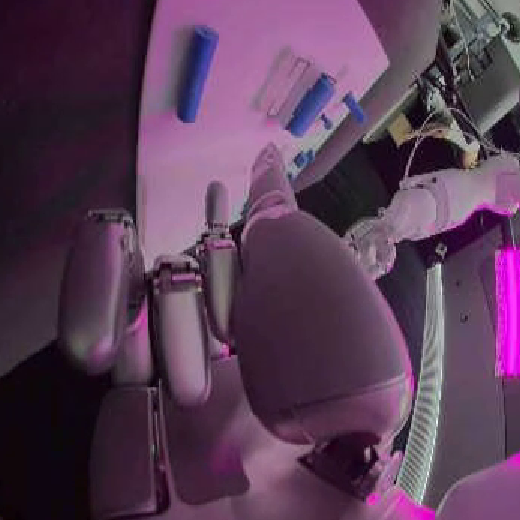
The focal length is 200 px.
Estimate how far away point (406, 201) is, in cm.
31.9
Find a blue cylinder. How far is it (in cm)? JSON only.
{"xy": [203, 47], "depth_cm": 8.3}
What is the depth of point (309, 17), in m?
0.118
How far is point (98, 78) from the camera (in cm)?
7.0
